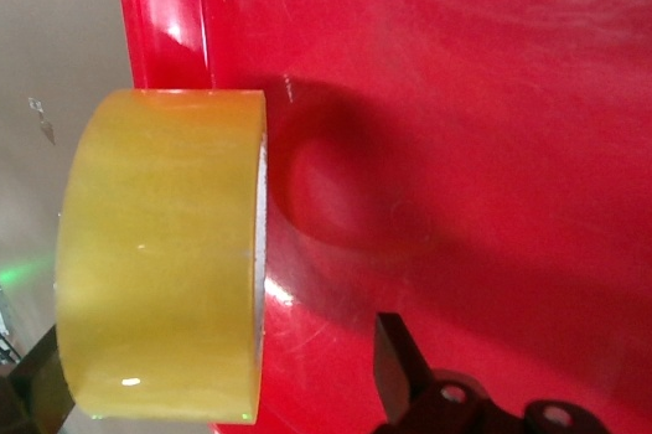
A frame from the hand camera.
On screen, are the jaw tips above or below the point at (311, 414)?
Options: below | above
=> above
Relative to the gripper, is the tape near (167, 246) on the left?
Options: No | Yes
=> Yes
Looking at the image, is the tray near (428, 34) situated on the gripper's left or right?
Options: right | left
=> right
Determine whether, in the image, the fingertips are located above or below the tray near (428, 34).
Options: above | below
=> below
